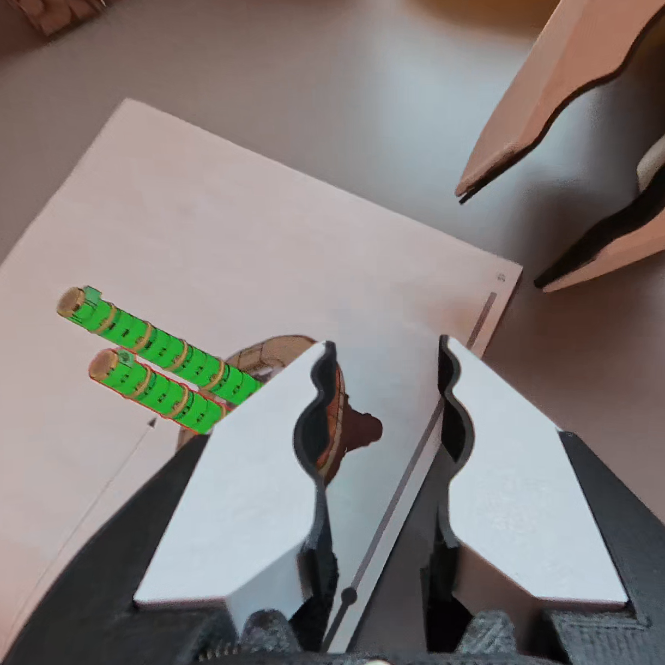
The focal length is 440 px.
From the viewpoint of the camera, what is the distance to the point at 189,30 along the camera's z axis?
0.22 meters

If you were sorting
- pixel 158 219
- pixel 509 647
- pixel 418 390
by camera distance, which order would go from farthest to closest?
pixel 158 219
pixel 418 390
pixel 509 647

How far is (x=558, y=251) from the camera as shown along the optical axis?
158 mm

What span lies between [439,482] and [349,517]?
0.03 m

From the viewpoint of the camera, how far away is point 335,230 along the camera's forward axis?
0.17 metres

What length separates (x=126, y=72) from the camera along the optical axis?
0.21 m

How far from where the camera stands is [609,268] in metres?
0.13

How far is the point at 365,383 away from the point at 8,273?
0.464ft

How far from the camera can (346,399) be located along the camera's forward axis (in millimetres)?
152

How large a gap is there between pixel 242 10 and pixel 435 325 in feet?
0.55

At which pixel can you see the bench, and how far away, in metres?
[659, 426], 0.132 metres

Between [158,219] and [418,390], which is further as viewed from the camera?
[158,219]

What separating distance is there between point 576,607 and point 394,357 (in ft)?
0.34

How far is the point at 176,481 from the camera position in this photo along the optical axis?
3.33 inches

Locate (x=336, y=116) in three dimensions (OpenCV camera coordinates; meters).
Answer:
(0.004, -0.086, 0.192)

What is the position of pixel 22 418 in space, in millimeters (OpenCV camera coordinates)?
(-104, 32, 165)

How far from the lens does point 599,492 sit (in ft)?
0.23

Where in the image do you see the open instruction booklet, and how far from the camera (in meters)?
(217,257), 0.178 meters
